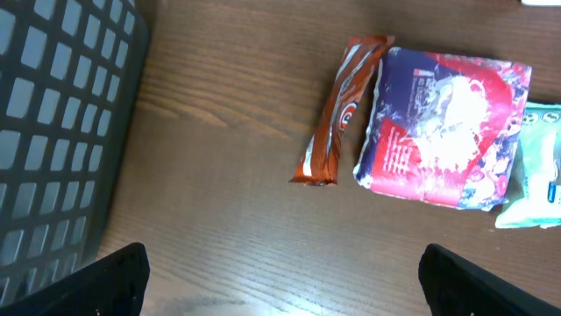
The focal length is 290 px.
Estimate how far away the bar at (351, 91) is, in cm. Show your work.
Actual span ≈ 17.1 cm
Edges: (312, 185), (375, 35)
Apparent span = √((375 − 312)² + (185 − 35)²) = 163 px
Distance from the camera = focal length × actual span ÷ apparent span = 290 × 17.1 ÷ 163 = 30.4 cm
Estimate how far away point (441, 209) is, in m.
0.292
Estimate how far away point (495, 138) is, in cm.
23.5
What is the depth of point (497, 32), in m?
0.302
